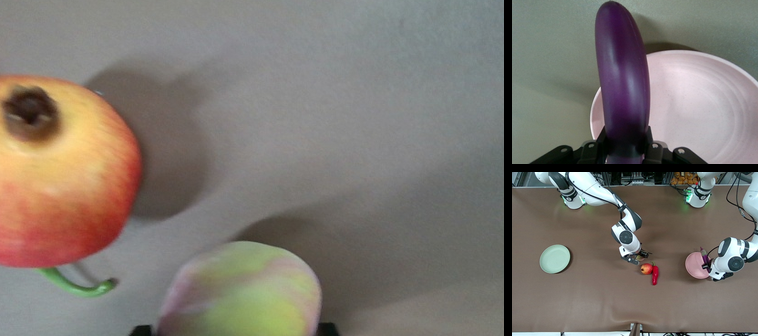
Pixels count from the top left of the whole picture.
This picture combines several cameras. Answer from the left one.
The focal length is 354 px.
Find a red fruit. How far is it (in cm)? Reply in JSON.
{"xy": [49, 170], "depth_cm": 11.9}
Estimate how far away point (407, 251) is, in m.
0.169
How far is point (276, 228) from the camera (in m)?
0.176
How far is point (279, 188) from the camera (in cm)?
17.0
